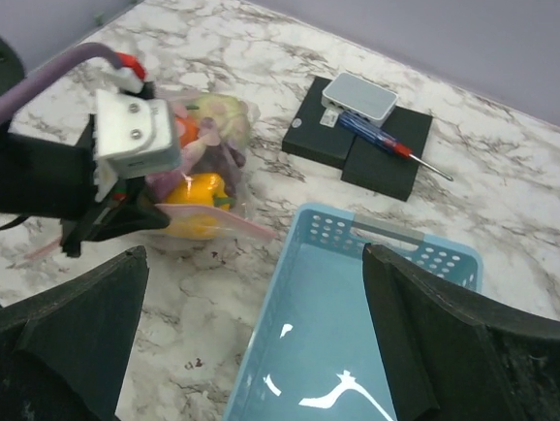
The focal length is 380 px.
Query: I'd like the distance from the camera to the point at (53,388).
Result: 84 millimeters
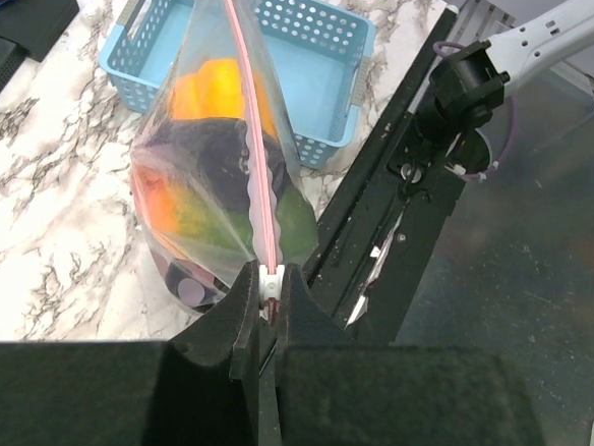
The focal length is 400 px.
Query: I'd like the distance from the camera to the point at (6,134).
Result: 465 millimeters
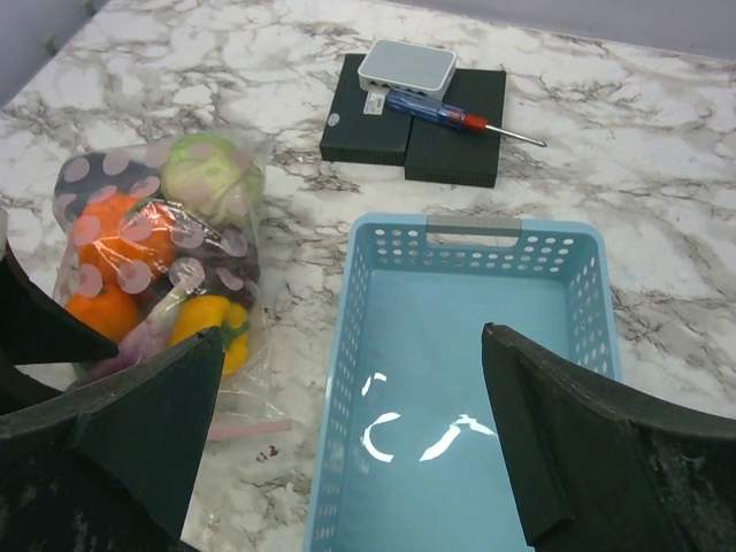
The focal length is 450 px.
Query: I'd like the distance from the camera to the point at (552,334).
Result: 416 millimeters
